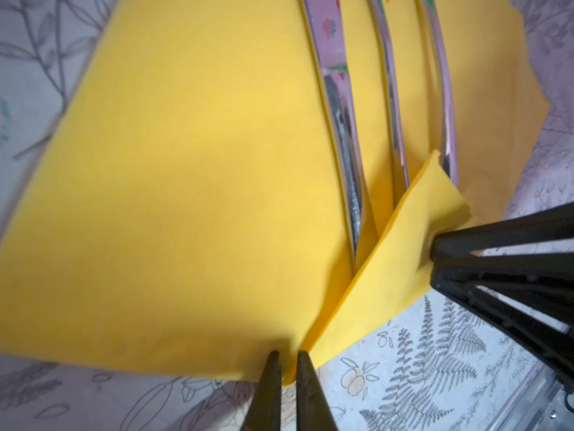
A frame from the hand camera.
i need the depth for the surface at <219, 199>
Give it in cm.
7.7
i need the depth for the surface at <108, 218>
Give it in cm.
6.5
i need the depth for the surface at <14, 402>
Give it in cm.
6.2
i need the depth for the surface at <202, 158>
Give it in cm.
7.3
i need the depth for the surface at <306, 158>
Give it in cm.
8.8
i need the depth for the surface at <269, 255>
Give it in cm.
8.6
